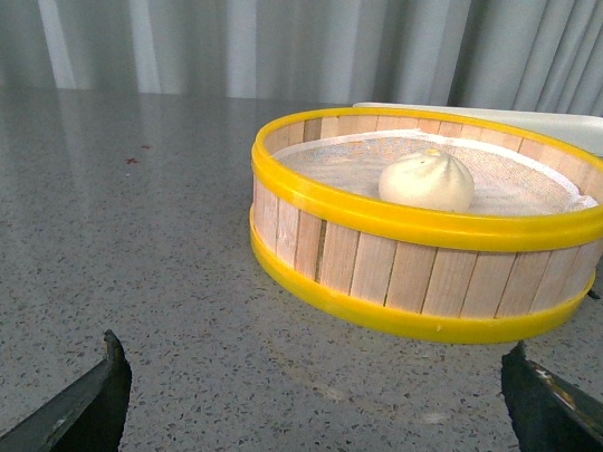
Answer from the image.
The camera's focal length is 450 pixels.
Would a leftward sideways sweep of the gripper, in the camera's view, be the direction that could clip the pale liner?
No
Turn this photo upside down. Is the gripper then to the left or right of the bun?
Right
